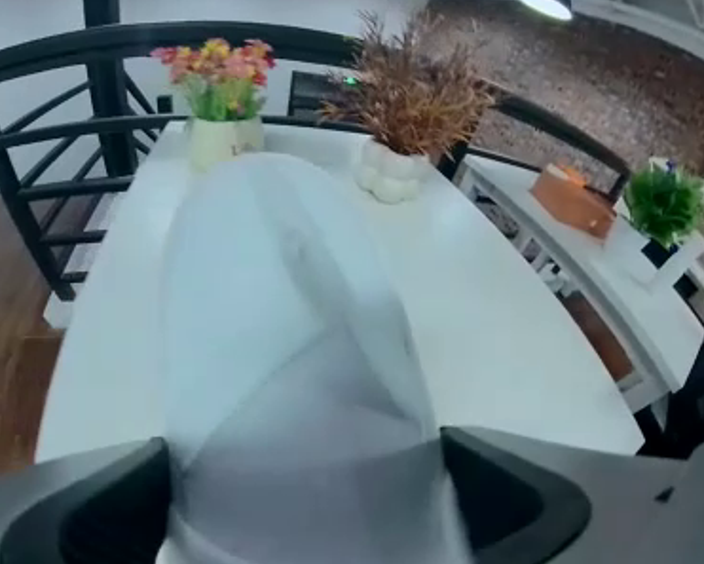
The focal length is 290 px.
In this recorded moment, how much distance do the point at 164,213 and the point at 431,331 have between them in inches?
13.98

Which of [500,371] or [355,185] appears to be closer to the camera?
[500,371]

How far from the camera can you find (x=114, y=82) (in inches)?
43.80

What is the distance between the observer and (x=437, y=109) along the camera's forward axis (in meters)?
0.34

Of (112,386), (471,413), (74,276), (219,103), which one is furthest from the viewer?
(74,276)

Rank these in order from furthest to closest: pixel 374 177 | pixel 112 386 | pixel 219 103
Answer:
pixel 374 177
pixel 219 103
pixel 112 386

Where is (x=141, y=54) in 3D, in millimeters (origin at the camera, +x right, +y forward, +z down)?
(-468, 462, -552)

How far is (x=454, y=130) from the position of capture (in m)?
0.36

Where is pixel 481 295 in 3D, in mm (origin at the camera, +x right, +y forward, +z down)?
(169, 369, 16)

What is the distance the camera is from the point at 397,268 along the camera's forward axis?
0.36 m

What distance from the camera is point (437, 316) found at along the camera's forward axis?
0.32m

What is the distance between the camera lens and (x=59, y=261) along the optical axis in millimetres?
793

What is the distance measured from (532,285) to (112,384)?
0.54m

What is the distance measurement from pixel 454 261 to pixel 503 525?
14.30 inches

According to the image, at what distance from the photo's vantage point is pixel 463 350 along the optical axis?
0.29 m

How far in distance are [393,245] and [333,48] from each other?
60.2cm

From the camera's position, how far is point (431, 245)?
16.51 inches

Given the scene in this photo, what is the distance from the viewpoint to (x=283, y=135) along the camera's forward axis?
1.979 feet

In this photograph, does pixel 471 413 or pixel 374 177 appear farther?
pixel 374 177

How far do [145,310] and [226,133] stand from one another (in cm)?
30.9

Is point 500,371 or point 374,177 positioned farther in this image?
point 374,177

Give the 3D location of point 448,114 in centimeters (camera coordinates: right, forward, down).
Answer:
(13.1, 34.8, -21.8)

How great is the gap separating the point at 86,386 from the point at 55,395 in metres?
0.03
